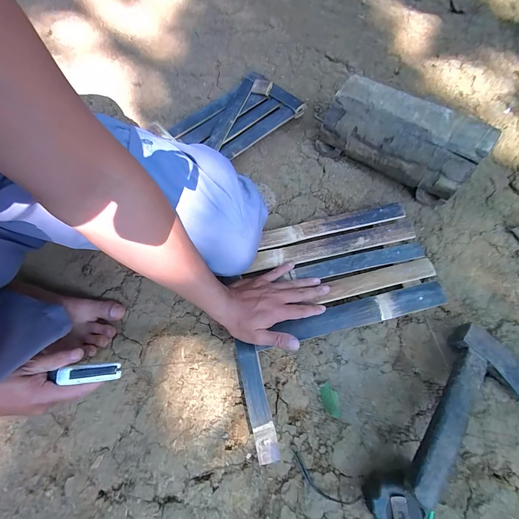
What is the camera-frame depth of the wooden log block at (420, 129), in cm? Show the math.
Opposite edges: (330, 104), (476, 168)
Real size across the view: about 31.7 cm
Size in pixels = sqrt((476 - 330)^2 + (168 - 104)^2) = 159 px
Focal length: about 270 px
Distance from the camera = focal length * real size / size in pixels = 270 * 31.7 / 159 = 53.8 cm
